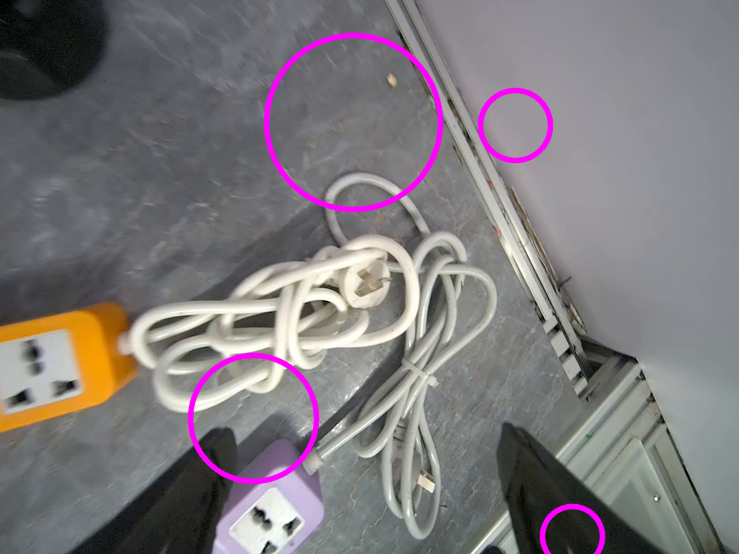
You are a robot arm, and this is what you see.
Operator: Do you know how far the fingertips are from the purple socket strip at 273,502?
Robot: About 144 millimeters.
